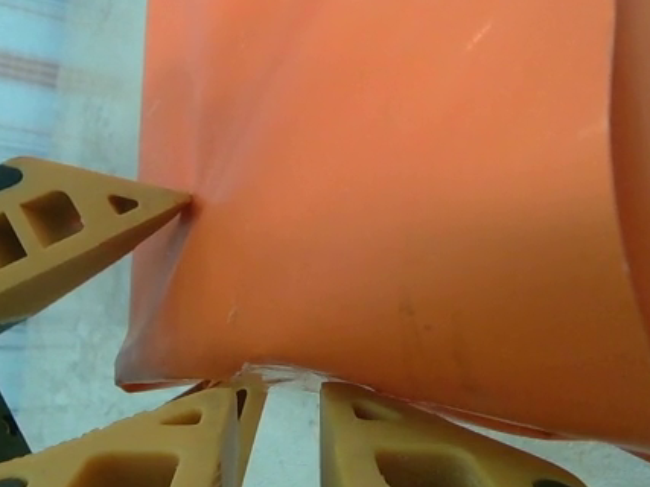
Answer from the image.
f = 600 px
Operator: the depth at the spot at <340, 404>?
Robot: 8.6cm or so.
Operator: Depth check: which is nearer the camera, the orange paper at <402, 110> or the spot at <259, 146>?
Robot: The orange paper at <402, 110> is closer to the camera.
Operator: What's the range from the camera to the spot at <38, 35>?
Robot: Estimated at 67.5cm.
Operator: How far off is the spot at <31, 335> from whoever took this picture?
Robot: Around 64.6cm.
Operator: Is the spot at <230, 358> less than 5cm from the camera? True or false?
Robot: false
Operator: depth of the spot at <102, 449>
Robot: Around 7.2cm.
